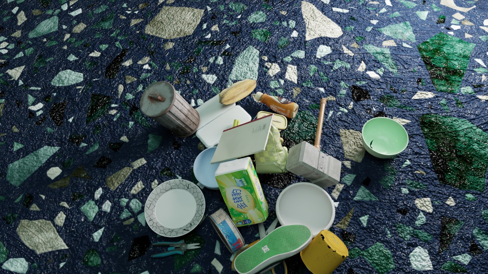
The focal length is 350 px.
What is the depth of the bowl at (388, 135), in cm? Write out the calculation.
Edges: (361, 138), (408, 138)
True size: about 16.0 cm
Size in the image = 408 - 361 = 47 px
Depth = focal length * true size / size in the image = 350 * 16.0 / 47 = 119.1 cm
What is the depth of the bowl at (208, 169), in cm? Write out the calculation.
Edges: (213, 146), (211, 189)
True size: about 14.3 cm
Size in the image = sqrt((213 - 211)^2 + (189 - 146)^2) = 43 px
Depth = focal length * true size / size in the image = 350 * 14.3 / 43 = 116.4 cm
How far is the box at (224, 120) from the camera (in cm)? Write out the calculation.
Edges: (196, 135), (239, 105)
True size: about 19.7 cm
Size in the image = sqrt((239 - 196)^2 + (135 - 105)^2) = 52 px
Depth = focal length * true size / size in the image = 350 * 19.7 / 52 = 132.6 cm
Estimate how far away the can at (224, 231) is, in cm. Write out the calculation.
Edges: (215, 212), (239, 249)
True size: about 13.1 cm
Size in the image = sqrt((239 - 215)^2 + (249 - 212)^2) = 44 px
Depth = focal length * true size / size in the image = 350 * 13.1 / 44 = 104.2 cm
